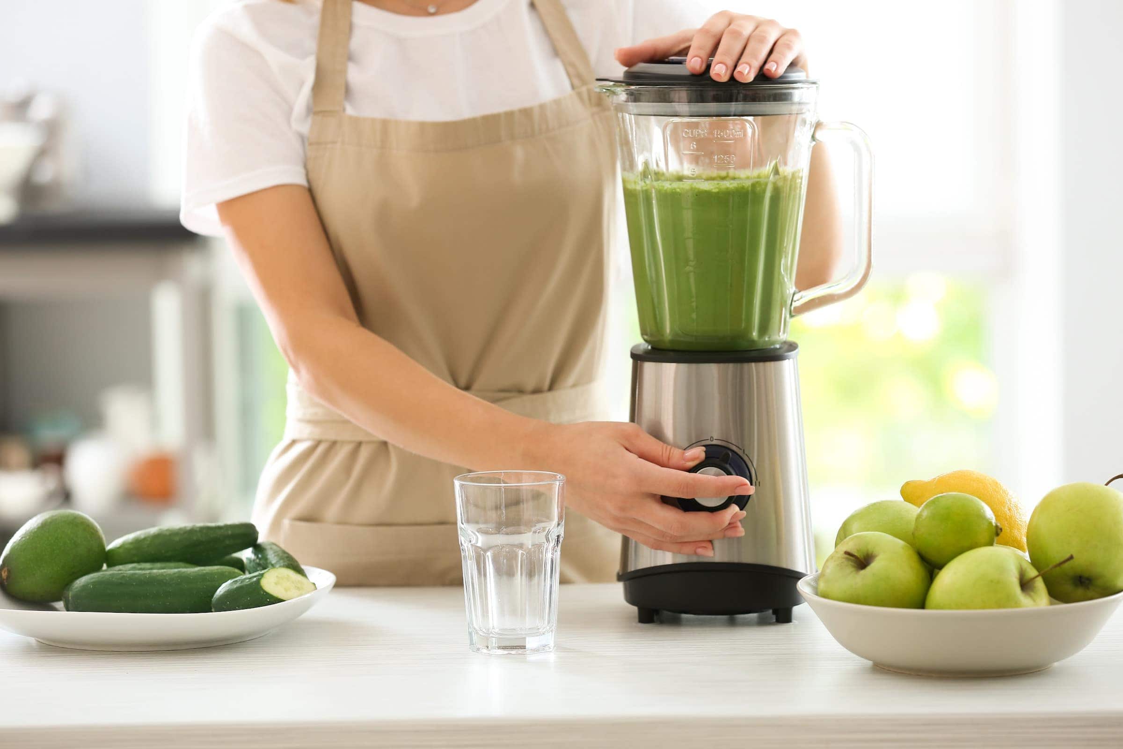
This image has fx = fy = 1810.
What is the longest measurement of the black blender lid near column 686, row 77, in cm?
14.9
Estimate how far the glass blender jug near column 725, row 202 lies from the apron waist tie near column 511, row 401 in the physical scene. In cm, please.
37.9
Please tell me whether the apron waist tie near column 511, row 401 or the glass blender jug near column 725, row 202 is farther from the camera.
apron waist tie
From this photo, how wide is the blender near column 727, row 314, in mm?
164
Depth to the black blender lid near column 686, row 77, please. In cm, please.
129.0
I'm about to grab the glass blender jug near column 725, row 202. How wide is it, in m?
0.178
